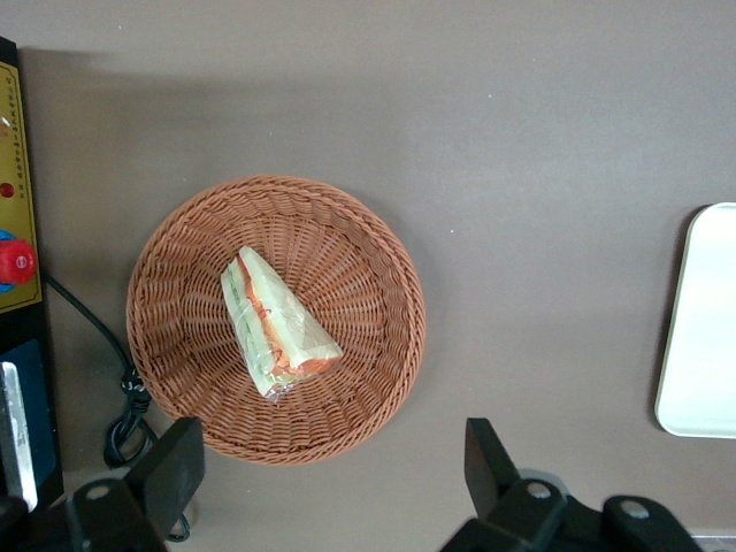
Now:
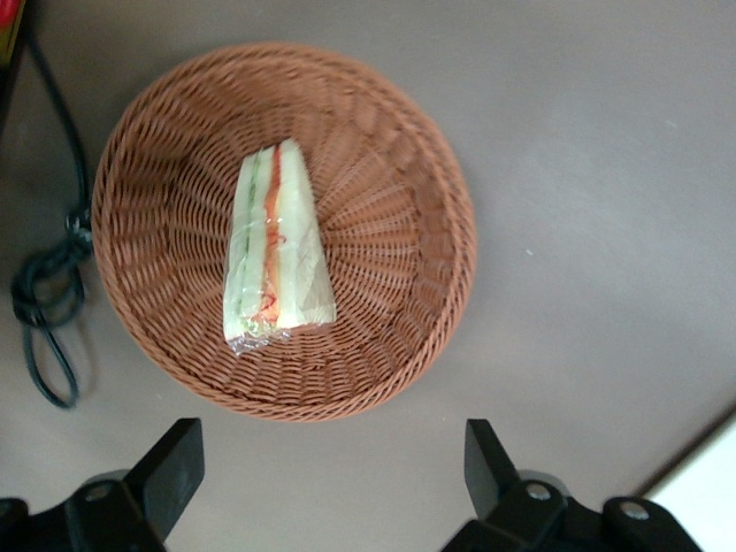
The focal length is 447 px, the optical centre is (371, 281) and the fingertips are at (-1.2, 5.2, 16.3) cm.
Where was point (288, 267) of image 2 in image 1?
[280, 326]
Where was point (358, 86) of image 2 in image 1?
[266, 189]
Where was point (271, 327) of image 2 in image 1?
[288, 372]
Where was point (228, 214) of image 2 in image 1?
[229, 320]
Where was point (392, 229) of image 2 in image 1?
[346, 268]
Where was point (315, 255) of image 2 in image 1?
[300, 313]
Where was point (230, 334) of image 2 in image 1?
[264, 390]
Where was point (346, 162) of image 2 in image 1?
[290, 240]
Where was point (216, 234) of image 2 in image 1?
[228, 339]
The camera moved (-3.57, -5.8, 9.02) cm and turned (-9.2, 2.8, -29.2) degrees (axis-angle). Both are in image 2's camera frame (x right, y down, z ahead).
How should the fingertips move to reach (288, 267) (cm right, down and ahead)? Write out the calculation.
In image 1: (280, 326)
Lens distortion: small
With the camera's turn undone = (280, 326) rotated by (9.2, -2.8, 29.2) degrees = (265, 201)
Shift in y = 201 - 267 = -66 px
Pixels from centre = 201 - 281 = -80 px
Depth = (focal length * move down - pixels from centre * move ahead) / shift = (447 * (-5.8) - (-80) * 9.02) / (-66) = (-2592.6 - (-721.6)) / (-66) = -1871 / (-66) = 28.3 cm
Right of the camera = (x - centre x) * depth / focal length = (288 - 371) * 28.3 / 447 = -5.3 cm
Down from the camera = (y - centre y) * depth / focal length = (267 - 281) * 28.3 / 447 = -0.9 cm
Offset = (right, down, depth) - fingertips = (-5.3, -0.9, 28.3) - (-1.2, 5.2, 16.3) = (-4.1, -6.1, 12.0) cm
Between the fingers? no
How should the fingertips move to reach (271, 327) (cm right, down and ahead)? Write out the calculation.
In image 1: (288, 372)
Lens distortion: small
With the camera's turn undone = (288, 372) rotated by (9.2, -2.8, 29.2) degrees = (251, 245)
Shift in y = 245 - 327 = -82 px
Pixels from centre = 245 - 281 = -36 px
Depth = (focal length * move down - pixels from centre * move ahead) / shift = (447 * (-5.8) - (-36) * 9.02) / (-82) = (-2592.6 - (-324.72)) / (-82) = -2267.88 / (-82) = 27.7 cm
Right of the camera = (x - centre x) * depth / focal length = (271 - 371) * 27.7 / 447 = -6.2 cm
Down from the camera = (y - centre y) * depth / focal length = (327 - 281) * 27.7 / 447 = 2.9 cm
Offset = (right, down, depth) - fingertips = (-6.2, 2.9, 27.7) - (-1.2, 5.2, 16.3) = (-5.0, -2.3, 11.4) cm
Between the fingers? no
